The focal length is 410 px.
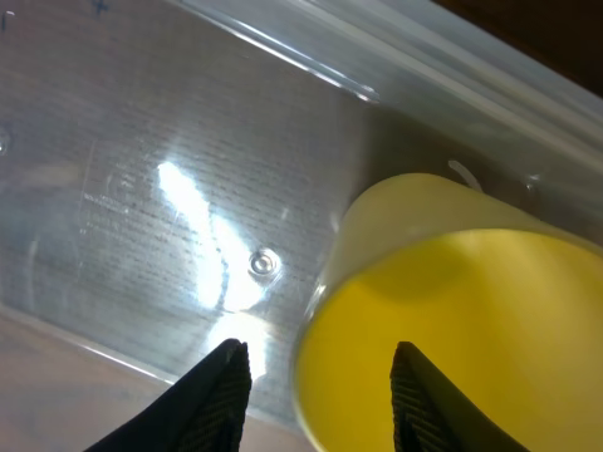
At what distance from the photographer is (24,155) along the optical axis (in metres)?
0.172

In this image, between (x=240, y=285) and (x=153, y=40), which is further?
(x=240, y=285)

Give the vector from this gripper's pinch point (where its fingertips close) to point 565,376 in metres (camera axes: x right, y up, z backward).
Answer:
(0.072, -0.008, -0.017)

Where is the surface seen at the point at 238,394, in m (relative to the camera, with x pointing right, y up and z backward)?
(-0.014, -0.037, -0.091)

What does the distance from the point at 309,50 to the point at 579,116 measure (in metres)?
0.104

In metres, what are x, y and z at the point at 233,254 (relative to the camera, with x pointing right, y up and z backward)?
(-0.029, -0.012, -0.178)

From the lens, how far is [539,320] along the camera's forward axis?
12.1 cm

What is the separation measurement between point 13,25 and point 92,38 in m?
0.031

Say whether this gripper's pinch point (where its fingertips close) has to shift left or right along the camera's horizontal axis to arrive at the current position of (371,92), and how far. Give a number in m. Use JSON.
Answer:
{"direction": "right", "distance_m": 0.023}

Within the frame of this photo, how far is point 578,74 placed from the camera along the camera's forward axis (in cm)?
14.3

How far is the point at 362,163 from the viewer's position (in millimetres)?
159

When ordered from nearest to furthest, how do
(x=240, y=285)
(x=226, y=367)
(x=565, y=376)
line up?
(x=226, y=367) → (x=565, y=376) → (x=240, y=285)

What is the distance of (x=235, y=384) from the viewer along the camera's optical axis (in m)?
0.090

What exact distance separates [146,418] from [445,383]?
0.173 ft

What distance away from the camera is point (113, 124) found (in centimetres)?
16.4

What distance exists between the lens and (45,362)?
0.684 ft

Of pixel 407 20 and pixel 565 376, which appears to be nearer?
pixel 565 376

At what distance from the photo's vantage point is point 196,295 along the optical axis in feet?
0.612

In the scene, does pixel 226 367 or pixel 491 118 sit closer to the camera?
pixel 226 367

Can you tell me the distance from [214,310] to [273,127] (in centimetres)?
8.8

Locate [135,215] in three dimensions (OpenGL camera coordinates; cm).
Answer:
(-7.1, 0.5, -17.6)

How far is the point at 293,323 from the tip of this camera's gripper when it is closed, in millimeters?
92

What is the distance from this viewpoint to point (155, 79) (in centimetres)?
15.7

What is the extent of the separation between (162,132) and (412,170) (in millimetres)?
100

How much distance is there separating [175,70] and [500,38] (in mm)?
120

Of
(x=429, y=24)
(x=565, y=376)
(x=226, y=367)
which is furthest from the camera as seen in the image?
(x=429, y=24)

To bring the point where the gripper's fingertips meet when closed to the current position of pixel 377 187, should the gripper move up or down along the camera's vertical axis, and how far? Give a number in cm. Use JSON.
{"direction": "up", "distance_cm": 4.9}
